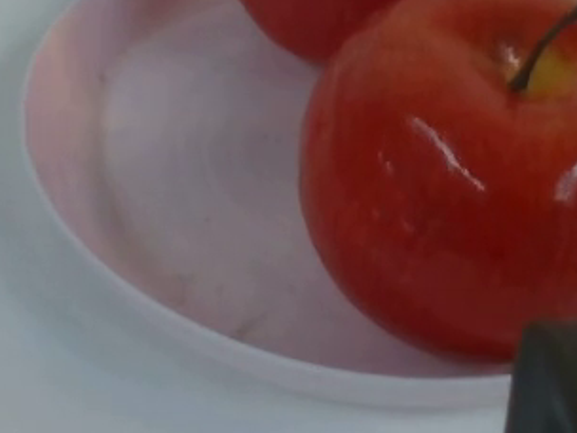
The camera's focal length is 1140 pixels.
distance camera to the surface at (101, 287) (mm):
280
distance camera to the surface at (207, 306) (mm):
276
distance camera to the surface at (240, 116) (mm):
326
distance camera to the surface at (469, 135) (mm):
224
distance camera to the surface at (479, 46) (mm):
233
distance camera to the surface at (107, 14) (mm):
336
